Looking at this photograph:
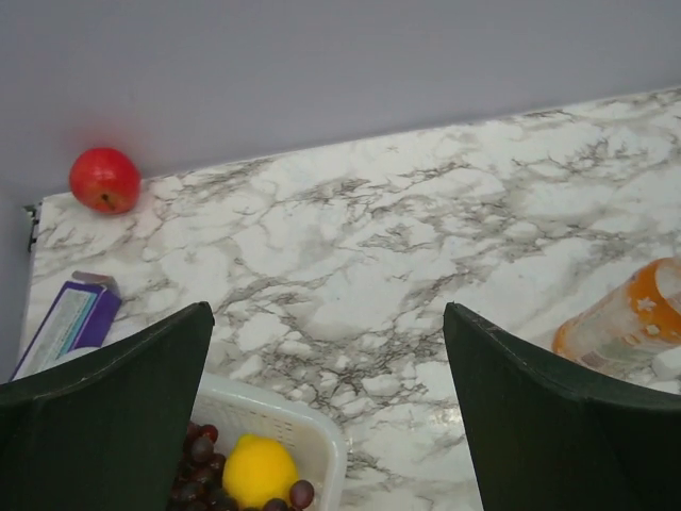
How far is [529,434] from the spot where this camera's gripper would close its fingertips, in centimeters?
8.1

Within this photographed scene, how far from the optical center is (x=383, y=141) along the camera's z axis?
601 mm

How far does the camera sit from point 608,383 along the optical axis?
0.257 ft

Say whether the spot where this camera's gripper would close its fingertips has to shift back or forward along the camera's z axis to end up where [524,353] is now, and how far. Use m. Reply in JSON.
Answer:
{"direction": "back", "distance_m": 0.053}

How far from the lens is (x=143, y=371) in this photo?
0.330 feet

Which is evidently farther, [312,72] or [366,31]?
[312,72]

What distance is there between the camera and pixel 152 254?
1.699 ft

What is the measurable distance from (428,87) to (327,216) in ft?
0.710

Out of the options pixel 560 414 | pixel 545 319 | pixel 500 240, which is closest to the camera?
pixel 560 414

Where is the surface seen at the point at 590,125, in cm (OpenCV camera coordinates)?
(36.6, -20.1, 61.3)

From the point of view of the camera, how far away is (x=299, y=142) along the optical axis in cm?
58.9

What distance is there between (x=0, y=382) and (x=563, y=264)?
0.668 meters

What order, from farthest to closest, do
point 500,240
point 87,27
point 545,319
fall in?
point 500,240, point 545,319, point 87,27

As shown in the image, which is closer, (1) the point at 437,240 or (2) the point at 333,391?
(2) the point at 333,391

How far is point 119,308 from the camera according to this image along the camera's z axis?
0.486 m

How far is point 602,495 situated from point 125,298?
1.714 ft

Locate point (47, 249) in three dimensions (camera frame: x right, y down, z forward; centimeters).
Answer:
(-37.5, -1.4, 52.2)

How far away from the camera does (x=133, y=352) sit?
0.322ft

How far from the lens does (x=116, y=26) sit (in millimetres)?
389

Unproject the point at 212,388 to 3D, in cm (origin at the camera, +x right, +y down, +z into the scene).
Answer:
(-10.7, 10.4, 33.9)

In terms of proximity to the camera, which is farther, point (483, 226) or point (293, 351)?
point (483, 226)

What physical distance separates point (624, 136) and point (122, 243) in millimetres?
713

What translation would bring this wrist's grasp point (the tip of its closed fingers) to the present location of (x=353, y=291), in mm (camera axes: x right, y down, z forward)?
(19, 17, 344)

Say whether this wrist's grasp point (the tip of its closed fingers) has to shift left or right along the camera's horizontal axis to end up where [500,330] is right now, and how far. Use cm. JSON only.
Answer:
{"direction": "right", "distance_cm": 5.0}

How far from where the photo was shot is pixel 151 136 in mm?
520

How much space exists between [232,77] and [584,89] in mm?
508

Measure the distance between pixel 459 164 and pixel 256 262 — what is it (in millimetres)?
307
